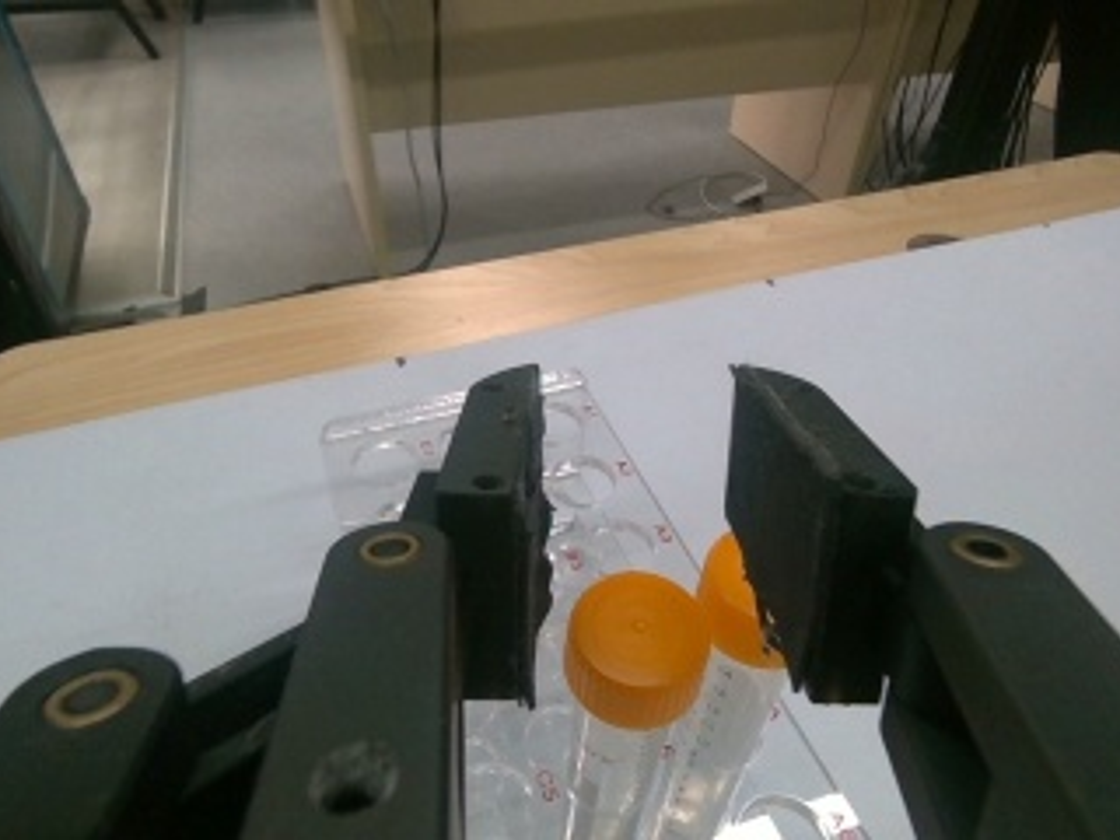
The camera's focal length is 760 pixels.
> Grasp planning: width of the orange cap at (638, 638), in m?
0.020
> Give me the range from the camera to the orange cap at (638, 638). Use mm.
109
